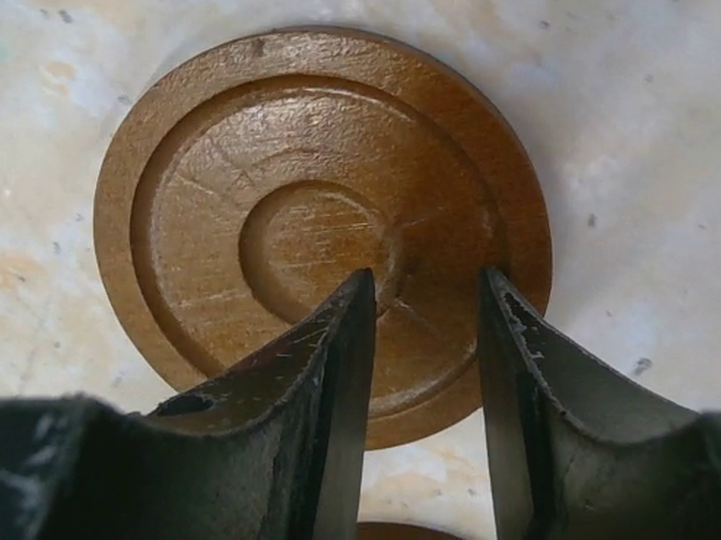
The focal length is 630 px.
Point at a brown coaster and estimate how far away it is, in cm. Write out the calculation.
Position in the image: (311, 161)
Opposite edges: (106, 159), (548, 295)
Size in pixels = sqrt((548 - 106)^2 + (295 - 159)^2) = 462 px
Physical size: about 11.1 cm
Depth = focal length * physical size / size in pixels = 630 * 11.1 / 462 = 15.1 cm
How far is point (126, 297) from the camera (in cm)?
16.1
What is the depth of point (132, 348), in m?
0.175
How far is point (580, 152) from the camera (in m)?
0.148
